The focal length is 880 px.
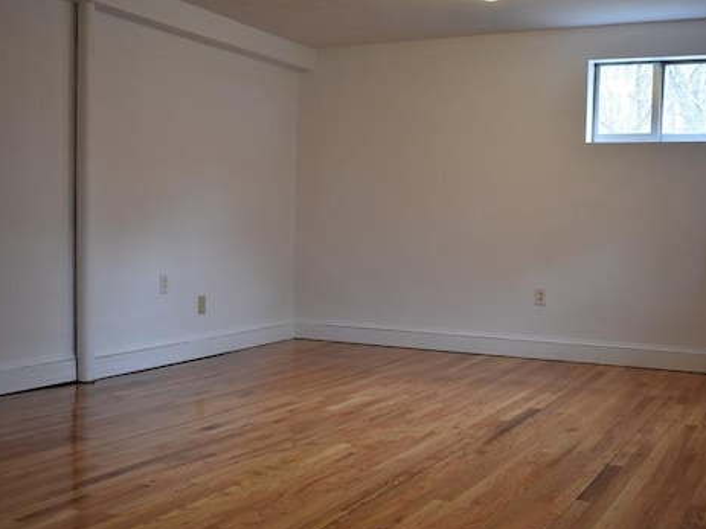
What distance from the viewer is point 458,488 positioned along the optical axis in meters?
2.86

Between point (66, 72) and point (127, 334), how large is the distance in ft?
4.78

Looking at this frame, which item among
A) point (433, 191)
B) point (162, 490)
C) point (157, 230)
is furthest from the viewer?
point (433, 191)

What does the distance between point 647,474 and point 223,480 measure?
4.85 ft

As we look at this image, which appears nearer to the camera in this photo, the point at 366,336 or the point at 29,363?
the point at 29,363

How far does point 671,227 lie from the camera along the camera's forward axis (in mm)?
5408

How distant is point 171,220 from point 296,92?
67.7 inches

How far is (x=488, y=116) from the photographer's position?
5.90m

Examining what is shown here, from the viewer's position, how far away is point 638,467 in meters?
3.17

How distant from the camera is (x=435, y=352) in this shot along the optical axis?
5956 mm

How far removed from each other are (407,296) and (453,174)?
91 cm

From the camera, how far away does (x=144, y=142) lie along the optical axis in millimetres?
5003

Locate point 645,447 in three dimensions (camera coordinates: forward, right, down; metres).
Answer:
(3.47, 1.16, 0.73)

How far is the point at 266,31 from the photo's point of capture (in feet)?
19.0

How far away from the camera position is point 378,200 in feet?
20.6

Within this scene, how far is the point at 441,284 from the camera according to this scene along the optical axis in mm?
6090

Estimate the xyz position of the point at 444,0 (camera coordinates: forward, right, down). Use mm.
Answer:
(4970, 514, -1480)

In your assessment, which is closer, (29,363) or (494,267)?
(29,363)

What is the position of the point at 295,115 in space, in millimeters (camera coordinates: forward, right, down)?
(6485, -426, -1098)

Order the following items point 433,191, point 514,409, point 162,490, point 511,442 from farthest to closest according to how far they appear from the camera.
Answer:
point 433,191 → point 514,409 → point 511,442 → point 162,490

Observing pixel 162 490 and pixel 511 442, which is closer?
pixel 162 490

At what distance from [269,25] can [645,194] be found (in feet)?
8.51

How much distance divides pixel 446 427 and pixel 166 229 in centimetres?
230
